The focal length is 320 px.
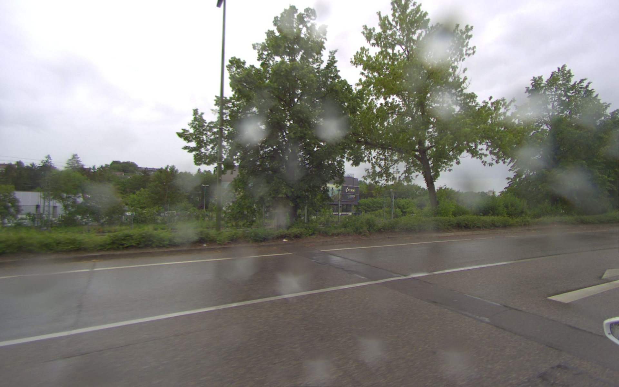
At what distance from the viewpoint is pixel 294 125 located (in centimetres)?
1003

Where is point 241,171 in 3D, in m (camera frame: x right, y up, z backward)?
(-2.72, 0.90, -12.34)

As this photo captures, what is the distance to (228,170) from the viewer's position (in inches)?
464

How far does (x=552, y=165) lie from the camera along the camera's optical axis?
19111 mm

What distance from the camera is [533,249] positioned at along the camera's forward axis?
8.99 m

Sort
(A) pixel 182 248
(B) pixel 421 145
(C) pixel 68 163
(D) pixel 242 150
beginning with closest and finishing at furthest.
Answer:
(A) pixel 182 248 < (D) pixel 242 150 < (B) pixel 421 145 < (C) pixel 68 163

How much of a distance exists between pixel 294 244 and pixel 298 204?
8.94 ft

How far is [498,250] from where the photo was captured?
892 centimetres

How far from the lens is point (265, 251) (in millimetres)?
8334

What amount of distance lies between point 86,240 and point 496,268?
942 cm

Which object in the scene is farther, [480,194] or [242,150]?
[480,194]

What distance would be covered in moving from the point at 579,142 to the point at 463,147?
41.1 feet

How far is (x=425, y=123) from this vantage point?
13542mm

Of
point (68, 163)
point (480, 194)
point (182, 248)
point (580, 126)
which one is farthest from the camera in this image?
point (68, 163)

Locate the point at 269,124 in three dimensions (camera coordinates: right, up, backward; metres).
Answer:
(-1.52, 2.44, -11.38)

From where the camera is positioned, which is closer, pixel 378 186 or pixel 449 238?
pixel 449 238

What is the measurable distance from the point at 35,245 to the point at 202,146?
6038 millimetres

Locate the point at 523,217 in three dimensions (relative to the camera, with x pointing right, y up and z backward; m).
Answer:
(11.08, -1.09, -16.63)

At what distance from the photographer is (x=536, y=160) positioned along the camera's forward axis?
70.4 ft

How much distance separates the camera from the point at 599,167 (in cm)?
1868

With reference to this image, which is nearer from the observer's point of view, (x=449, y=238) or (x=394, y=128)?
(x=449, y=238)

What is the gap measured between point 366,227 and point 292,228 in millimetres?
3307

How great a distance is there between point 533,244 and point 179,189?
5967 cm
